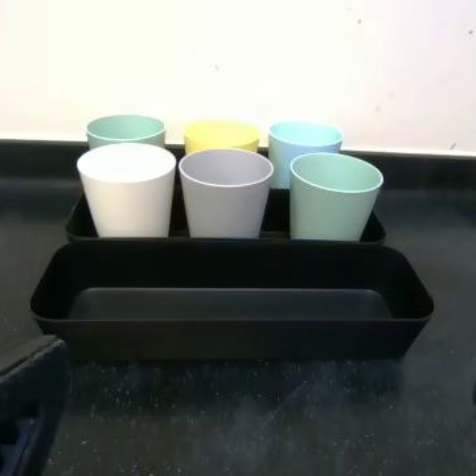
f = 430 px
**Question:** I'd like the real length of the black tray at x=155, y=299, please.
**Answer:** 10.7 in

**Question:** Please tell me the depth of the white cup at x=143, y=200 as seen from the camera.
**Answer:** 13.5 in

